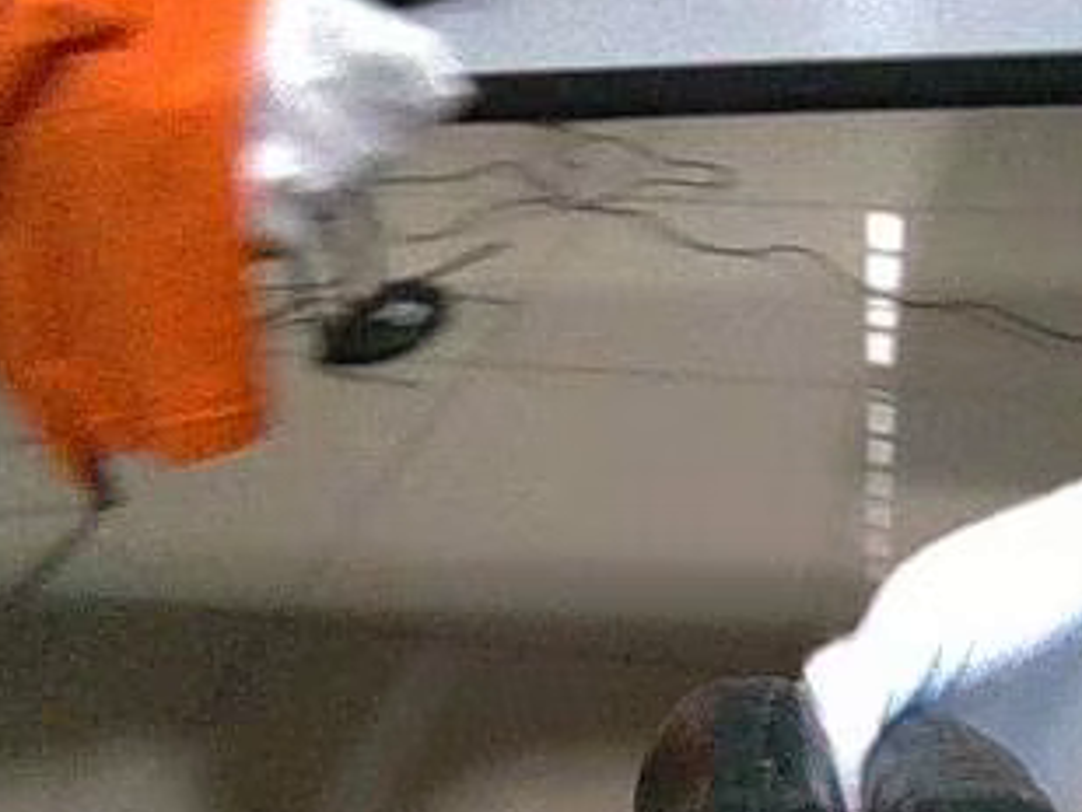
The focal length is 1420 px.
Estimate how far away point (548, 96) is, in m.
0.647
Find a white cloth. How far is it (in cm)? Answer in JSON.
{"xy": [351, 78], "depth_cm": 64.6}
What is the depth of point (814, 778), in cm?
8.2
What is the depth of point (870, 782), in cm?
8.6
